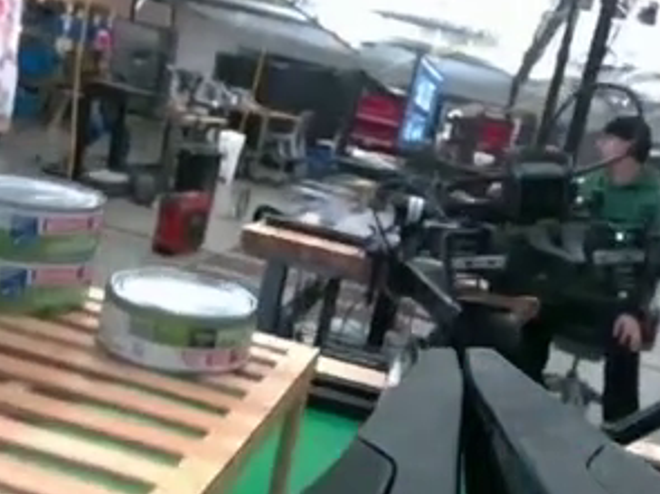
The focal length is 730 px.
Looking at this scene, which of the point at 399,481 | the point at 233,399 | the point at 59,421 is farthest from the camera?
the point at 233,399

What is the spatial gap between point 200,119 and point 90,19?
100.1cm

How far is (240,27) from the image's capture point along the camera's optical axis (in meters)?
4.779

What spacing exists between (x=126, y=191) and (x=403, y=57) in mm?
2004

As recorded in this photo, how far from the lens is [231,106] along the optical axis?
4.746 meters

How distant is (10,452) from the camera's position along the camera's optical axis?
0.964 feet

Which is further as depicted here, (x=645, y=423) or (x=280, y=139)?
(x=280, y=139)

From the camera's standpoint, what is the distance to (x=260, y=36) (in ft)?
15.644

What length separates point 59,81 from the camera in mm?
5015

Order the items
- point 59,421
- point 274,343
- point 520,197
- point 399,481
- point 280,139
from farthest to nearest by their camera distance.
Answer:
point 280,139, point 520,197, point 274,343, point 59,421, point 399,481

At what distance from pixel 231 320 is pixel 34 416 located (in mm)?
110

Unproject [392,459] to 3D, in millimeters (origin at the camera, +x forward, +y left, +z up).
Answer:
(69, -6, -20)

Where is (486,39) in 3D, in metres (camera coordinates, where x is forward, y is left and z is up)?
(4.515, -0.994, 1.313)

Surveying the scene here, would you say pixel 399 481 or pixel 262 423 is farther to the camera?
pixel 262 423

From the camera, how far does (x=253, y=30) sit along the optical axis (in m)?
4.766

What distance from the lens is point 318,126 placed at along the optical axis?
478.7 centimetres

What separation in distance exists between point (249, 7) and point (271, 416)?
15.394ft

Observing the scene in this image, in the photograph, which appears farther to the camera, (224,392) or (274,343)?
(274,343)

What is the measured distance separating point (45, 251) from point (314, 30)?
4515 mm

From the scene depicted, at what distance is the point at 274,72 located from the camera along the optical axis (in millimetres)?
4793

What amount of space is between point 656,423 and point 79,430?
626 millimetres

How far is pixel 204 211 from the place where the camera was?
14.425 feet

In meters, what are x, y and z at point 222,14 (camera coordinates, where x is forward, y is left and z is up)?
(4.784, 0.680, 1.502)
